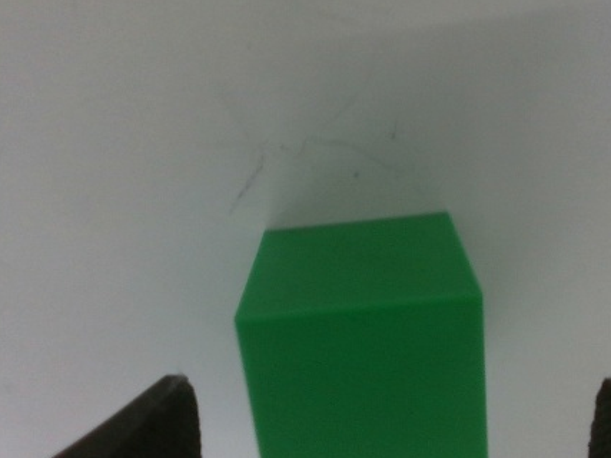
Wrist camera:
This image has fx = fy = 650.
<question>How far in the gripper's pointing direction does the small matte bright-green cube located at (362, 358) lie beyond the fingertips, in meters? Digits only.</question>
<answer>0.010</answer>
